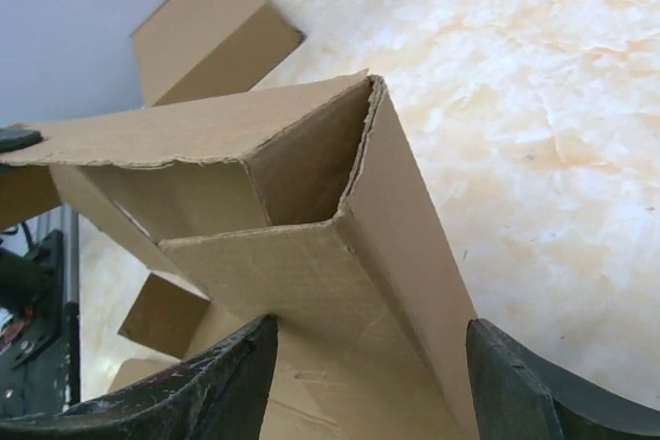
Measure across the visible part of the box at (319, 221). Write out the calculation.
True size: about 8.2 cm
Edge pixels: (240, 319), (399, 123)
Size in pixels = sqrt((399 - 240)^2 + (319 - 123)^2) = 252 px
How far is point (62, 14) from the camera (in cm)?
64.0
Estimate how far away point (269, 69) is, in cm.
55.1
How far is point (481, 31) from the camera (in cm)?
40.3
